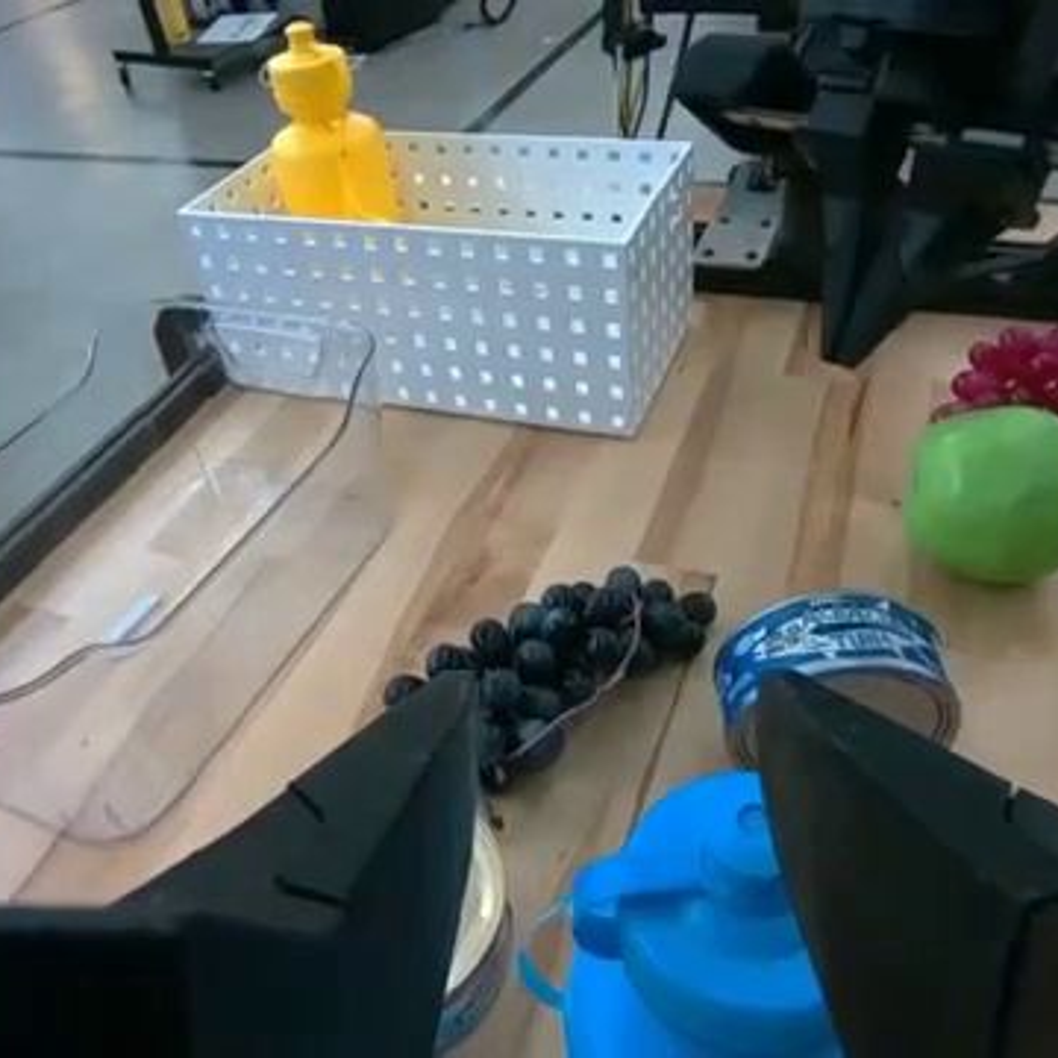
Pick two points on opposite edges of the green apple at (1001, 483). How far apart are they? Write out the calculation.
Real size ≈ 7.7 cm
Edges: (986, 579), (1015, 405)
Size in the image = sqrt((1015 - 986)^2 + (579 - 405)^2) = 176 px
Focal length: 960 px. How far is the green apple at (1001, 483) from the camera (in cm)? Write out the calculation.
Distance = focal length * real size / size in the image = 960 * 7.7 / 176 = 42.0 cm
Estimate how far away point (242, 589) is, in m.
0.494
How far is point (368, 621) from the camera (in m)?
0.468
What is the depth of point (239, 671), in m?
0.451
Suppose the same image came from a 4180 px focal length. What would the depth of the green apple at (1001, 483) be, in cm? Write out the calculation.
Distance = focal length * real size / size in the image = 4180 * 7.7 / 176 = 182.9 cm
